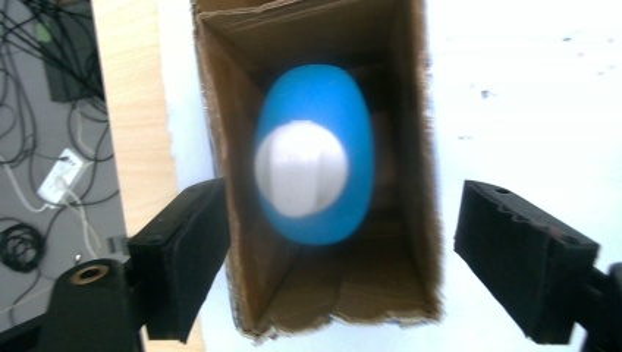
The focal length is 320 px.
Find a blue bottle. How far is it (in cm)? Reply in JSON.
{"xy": [316, 169], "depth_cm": 10.4}
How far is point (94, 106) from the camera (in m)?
1.074
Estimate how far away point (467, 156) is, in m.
0.285
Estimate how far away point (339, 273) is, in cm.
20.2
